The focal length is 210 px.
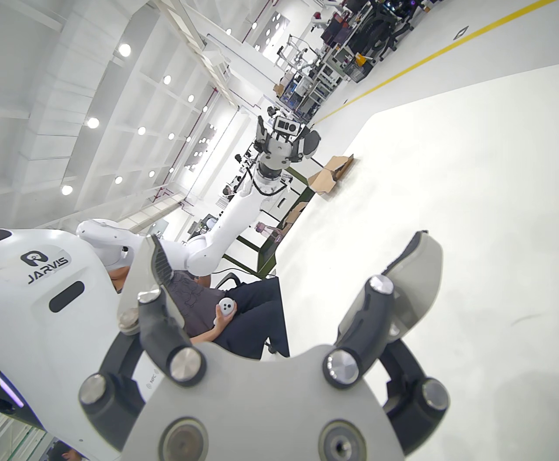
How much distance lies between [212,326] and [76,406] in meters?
0.593

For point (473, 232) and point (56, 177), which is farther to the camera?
point (56, 177)

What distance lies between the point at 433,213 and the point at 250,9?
743.1cm

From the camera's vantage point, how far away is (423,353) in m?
0.207

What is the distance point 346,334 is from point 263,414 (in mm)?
34

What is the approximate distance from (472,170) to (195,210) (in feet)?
21.834

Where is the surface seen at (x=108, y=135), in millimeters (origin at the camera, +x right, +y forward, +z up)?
(-3578, 4236, 1820)

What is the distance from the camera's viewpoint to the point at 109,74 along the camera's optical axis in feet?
12.868

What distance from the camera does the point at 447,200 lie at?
0.910 feet

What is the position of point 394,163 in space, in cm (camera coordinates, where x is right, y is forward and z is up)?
(25.2, 43.2, 12.2)

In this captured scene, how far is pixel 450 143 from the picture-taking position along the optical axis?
1.058 feet

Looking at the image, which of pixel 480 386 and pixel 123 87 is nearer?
pixel 480 386

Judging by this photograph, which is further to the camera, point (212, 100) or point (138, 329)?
point (212, 100)

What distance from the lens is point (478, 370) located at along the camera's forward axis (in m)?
0.159

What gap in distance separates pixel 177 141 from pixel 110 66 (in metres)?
2.625

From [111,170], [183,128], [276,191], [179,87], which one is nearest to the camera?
[276,191]

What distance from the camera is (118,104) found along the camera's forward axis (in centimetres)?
410.7

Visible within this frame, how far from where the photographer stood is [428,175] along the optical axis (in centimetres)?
33.3

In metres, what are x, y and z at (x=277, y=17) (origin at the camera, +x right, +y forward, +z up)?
(0.035, 5.269, 5.457)

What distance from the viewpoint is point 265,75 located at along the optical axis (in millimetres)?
4754

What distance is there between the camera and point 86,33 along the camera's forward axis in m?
3.112

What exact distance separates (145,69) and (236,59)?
202.6 centimetres

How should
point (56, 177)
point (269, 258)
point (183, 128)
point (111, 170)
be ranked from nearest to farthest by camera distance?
point (269, 258)
point (56, 177)
point (111, 170)
point (183, 128)
